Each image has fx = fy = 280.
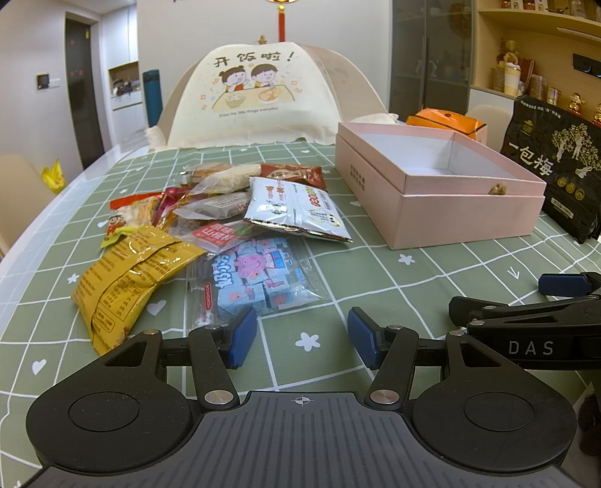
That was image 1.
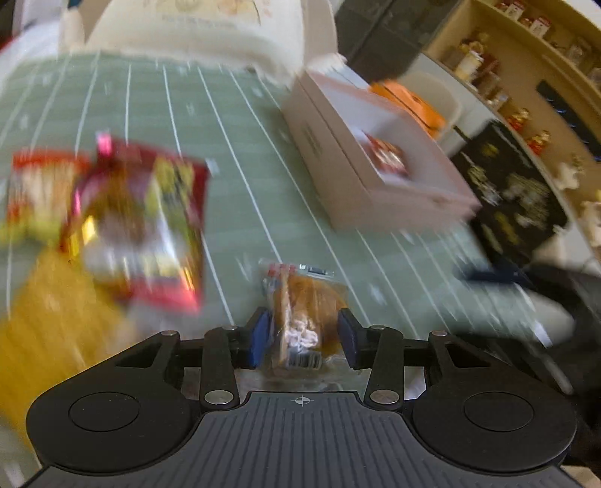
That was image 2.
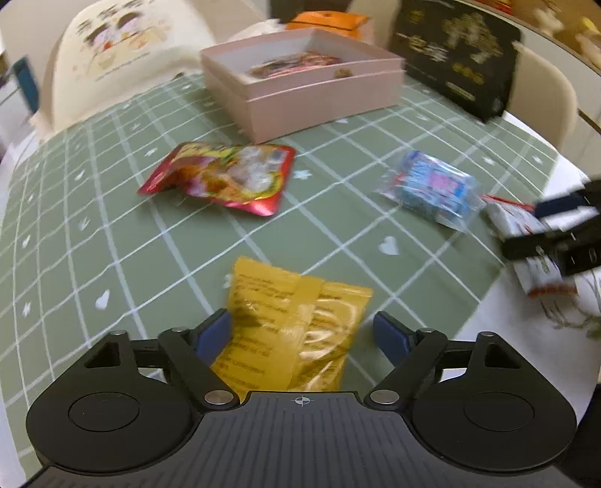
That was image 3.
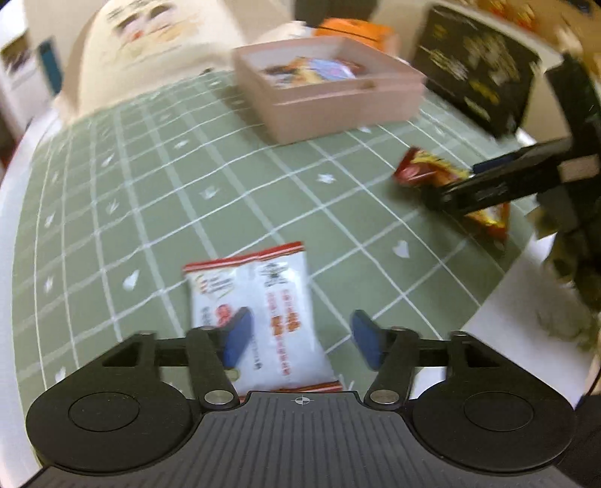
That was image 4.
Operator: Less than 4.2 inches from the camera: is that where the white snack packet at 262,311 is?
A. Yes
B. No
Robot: B. No
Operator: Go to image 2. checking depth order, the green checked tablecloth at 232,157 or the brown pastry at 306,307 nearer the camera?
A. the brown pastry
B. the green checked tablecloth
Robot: A. the brown pastry
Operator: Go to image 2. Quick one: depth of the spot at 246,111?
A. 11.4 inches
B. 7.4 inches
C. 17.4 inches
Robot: A. 11.4 inches
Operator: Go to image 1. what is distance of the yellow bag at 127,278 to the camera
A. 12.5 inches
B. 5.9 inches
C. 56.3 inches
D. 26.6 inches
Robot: B. 5.9 inches
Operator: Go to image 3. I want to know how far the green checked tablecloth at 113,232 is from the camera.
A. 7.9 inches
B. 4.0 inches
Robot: A. 7.9 inches
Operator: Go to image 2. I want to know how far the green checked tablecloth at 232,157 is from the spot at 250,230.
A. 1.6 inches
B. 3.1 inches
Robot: B. 3.1 inches
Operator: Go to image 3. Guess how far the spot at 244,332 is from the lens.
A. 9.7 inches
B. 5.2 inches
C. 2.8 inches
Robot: B. 5.2 inches
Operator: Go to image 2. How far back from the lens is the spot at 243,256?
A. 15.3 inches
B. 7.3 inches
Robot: B. 7.3 inches
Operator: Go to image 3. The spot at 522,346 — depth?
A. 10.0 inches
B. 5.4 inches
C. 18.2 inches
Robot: B. 5.4 inches
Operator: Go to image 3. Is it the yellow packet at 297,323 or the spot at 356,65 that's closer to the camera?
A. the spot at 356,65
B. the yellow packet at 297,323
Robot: B. the yellow packet at 297,323
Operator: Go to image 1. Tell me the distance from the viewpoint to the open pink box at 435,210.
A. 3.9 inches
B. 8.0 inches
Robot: B. 8.0 inches
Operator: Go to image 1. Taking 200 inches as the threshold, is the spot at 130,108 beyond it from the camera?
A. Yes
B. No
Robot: B. No
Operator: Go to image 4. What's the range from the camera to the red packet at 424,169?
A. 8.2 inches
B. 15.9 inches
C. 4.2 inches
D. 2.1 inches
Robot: A. 8.2 inches
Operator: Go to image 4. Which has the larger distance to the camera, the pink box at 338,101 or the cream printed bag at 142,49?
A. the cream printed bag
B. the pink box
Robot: A. the cream printed bag
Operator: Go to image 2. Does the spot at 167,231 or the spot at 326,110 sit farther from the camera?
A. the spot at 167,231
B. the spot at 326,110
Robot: B. the spot at 326,110
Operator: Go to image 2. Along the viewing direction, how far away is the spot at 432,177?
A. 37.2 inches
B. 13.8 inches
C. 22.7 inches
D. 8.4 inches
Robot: B. 13.8 inches
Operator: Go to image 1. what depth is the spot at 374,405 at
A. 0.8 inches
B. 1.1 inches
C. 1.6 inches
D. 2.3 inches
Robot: D. 2.3 inches
